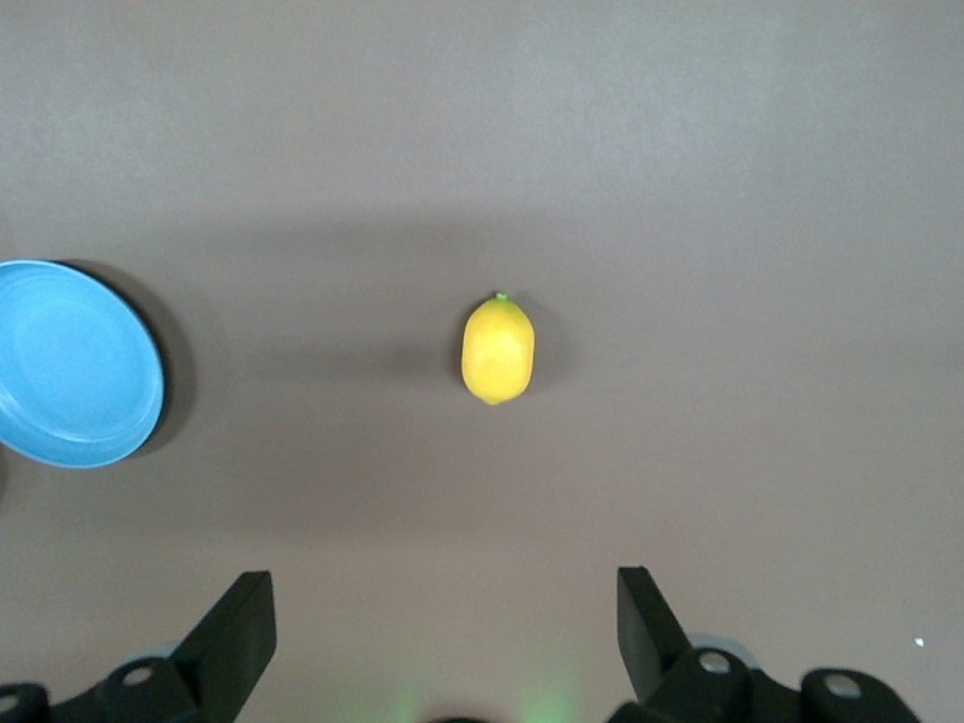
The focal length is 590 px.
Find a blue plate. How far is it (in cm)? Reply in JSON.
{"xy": [82, 377], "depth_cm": 54.2}
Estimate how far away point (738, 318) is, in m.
0.51
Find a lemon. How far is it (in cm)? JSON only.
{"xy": [500, 335], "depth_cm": 46.1}
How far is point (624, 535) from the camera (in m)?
0.58
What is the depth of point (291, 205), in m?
0.49
